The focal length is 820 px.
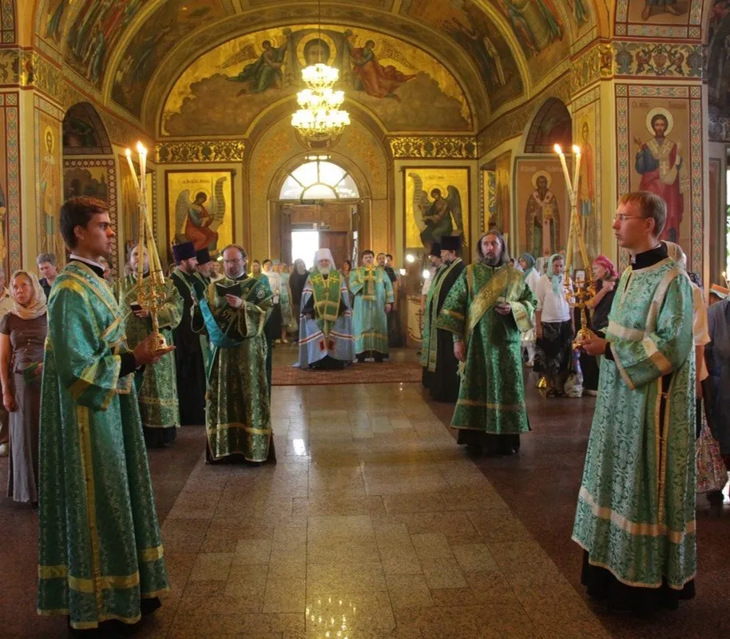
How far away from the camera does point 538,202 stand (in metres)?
16.4

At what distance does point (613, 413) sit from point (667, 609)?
951 millimetres

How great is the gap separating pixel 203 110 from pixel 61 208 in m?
17.4

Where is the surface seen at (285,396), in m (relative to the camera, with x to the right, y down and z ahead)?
(-1.02, 0.99, 10.48)

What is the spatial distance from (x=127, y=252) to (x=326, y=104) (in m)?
5.44

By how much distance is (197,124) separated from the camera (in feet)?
65.7

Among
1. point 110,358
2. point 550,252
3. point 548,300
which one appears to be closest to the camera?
point 110,358

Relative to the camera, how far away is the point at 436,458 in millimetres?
6930

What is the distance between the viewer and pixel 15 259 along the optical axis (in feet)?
38.3

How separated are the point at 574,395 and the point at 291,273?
1029cm

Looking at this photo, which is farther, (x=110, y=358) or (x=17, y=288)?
(x=17, y=288)

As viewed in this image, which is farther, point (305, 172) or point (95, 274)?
point (305, 172)

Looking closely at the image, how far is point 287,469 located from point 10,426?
6.89ft

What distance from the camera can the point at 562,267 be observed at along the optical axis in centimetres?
1023

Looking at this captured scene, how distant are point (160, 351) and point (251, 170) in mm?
18053

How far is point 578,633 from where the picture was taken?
3.58 metres

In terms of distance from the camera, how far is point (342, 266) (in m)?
21.2

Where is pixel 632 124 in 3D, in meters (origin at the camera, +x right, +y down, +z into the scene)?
(3.96, -2.88, 12.10)

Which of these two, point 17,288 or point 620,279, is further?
point 17,288

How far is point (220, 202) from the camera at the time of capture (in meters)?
20.0

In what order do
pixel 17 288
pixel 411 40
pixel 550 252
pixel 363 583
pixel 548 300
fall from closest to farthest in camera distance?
pixel 363 583
pixel 17 288
pixel 548 300
pixel 550 252
pixel 411 40

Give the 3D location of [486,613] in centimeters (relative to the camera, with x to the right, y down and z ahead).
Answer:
(57, 137, 383)

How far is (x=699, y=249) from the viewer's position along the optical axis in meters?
12.2
